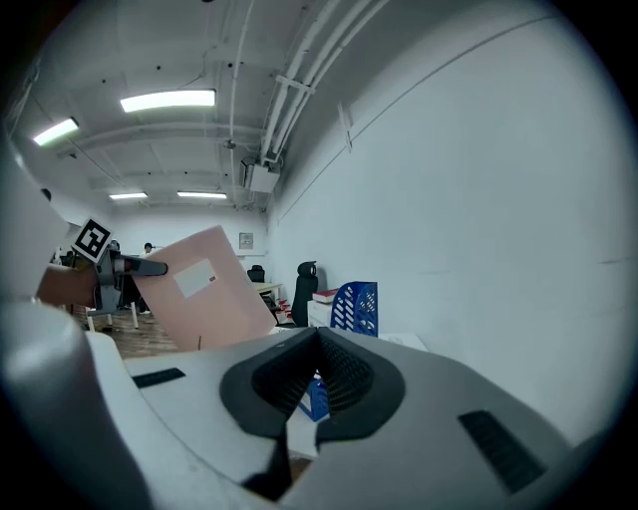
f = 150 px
Q: Point column 213, row 223 and point column 365, row 231: which of them is farther from the lens?
A: Point column 213, row 223.
Q: Distance of point column 401, row 312 from the lens in cm? Round it.
A: 75 cm.
Q: Camera distance of point column 339, row 260 in cm? Round it.
A: 130 cm.
Q: Which is more close to camera, point column 355, row 234 or point column 218, row 144?
A: Point column 355, row 234.
Q: How far do you reckon point column 401, row 312 is from point column 213, row 223 in cm? Round it.
A: 549 cm.
Q: How far off is point column 185, row 204 from whoever took this picture in cm? Round it.
A: 393 cm.
